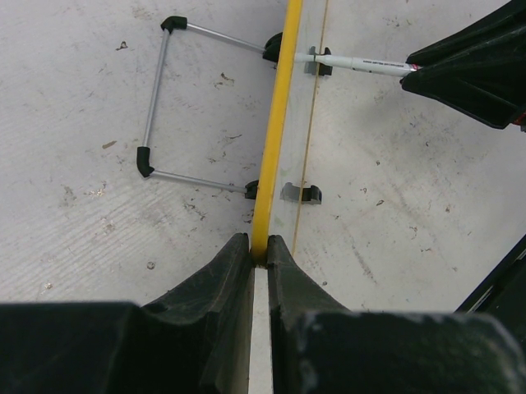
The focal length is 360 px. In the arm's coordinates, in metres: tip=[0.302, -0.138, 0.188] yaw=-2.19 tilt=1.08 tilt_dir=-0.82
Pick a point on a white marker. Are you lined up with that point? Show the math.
White marker: pixel (371, 66)
Spot straight below the gripper: (196, 249)
Error right in the picture ≈ 0.113 m
Error up in the picture ≈ 0.142 m
Picture right, in the arm's axes = (cos(yaw), sin(yaw)) = (cos(-2.19), sin(-2.19)) = (-0.580, -0.814)
Picture up, in the arm's axes = (-sin(yaw), cos(yaw)) = (0.814, -0.580)
Move = error right × picture right + error up × picture up = 0.113 × (-0.580, -0.814) + 0.142 × (0.814, -0.580) = (0.050, -0.174) m
New position = tip + move = (0.302, -0.138) + (0.050, -0.174) = (0.352, -0.312) m
Length of the move = √(0.050² + (-0.174)²) = 0.181 m
Lined up (within 0.02 m)? 0.181 ≥ 0.02, so no
